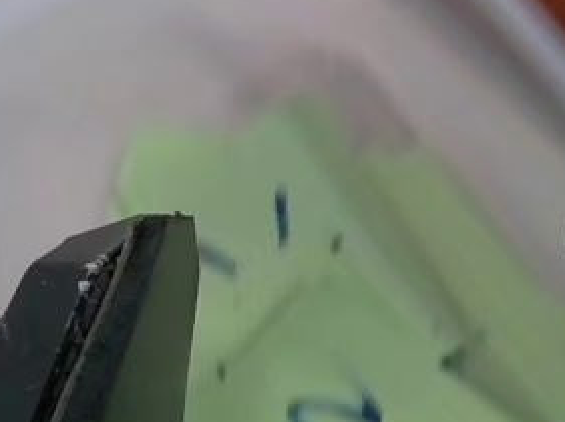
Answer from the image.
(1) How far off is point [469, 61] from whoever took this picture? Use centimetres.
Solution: Depth: 19.5 cm.
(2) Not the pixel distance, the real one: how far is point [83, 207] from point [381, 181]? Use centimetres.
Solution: The distance is about 6.9 cm.
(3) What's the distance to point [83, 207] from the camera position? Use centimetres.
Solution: The depth is 18.6 cm.
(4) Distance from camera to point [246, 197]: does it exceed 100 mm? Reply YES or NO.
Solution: YES
